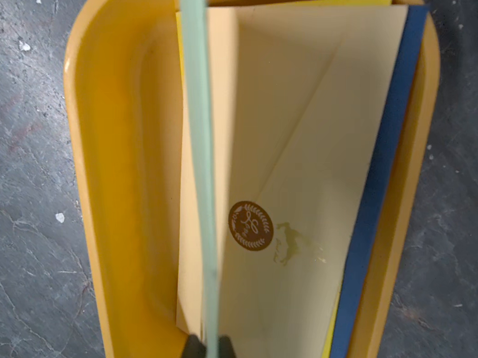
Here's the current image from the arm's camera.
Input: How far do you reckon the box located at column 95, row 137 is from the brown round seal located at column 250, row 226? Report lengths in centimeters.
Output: 9.5 centimeters.
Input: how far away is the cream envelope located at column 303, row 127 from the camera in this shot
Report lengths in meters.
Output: 0.144 meters.
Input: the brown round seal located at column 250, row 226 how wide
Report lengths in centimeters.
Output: 2.8 centimeters.
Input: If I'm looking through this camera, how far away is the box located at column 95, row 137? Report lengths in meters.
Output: 0.157 meters.
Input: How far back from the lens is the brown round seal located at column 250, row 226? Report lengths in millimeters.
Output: 174 millimeters.
